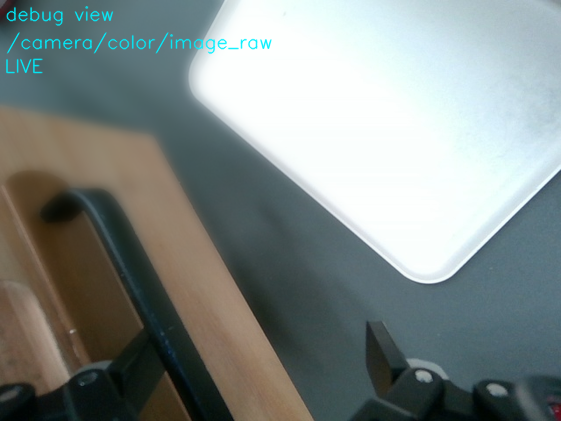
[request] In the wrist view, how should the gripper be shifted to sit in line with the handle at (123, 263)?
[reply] left: 5.3 centimetres; up: 3.6 centimetres
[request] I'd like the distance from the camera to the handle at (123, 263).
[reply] 13.0 centimetres
